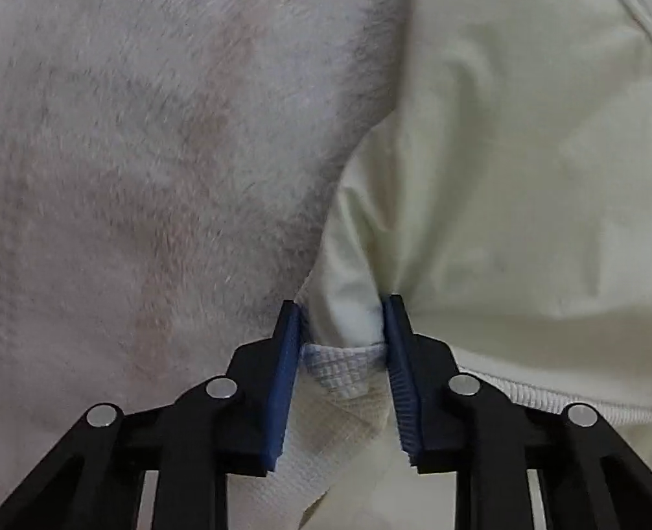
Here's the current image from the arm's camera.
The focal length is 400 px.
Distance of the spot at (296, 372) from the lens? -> 10.4 centimetres.
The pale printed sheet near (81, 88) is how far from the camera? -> 10.5 centimetres.
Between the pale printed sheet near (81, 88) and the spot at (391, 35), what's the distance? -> 10.2 centimetres.
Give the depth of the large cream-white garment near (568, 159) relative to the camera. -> 10.4 centimetres.
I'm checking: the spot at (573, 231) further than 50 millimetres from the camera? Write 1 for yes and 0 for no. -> 1
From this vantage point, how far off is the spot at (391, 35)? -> 10.2 centimetres.
